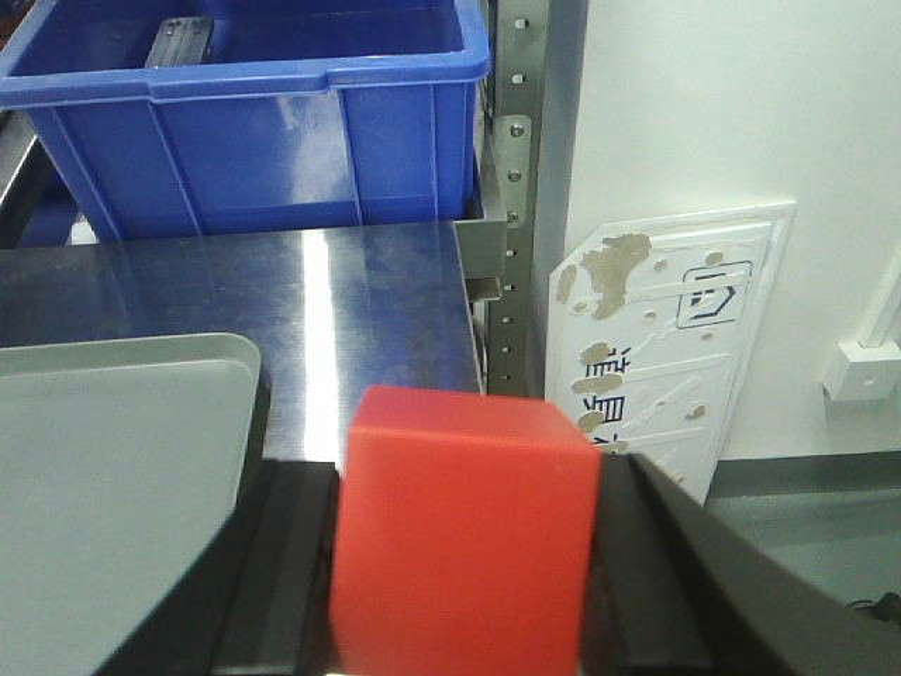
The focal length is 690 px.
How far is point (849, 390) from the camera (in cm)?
107.5
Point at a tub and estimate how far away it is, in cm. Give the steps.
Pixel: (255, 128)
Edge pixels: (28, 121), (473, 121)
Apparent size = 473 - 28 = 445 px
Real size ≈ 31.7 cm
Depth = focal length * real size / apparent size = 690 * 31.7 / 445 = 49.2 cm
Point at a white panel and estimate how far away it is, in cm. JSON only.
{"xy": [663, 338], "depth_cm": 98.3}
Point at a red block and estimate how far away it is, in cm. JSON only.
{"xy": [465, 549], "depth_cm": 8.8}
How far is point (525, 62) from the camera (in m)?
0.663
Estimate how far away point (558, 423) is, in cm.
10.1
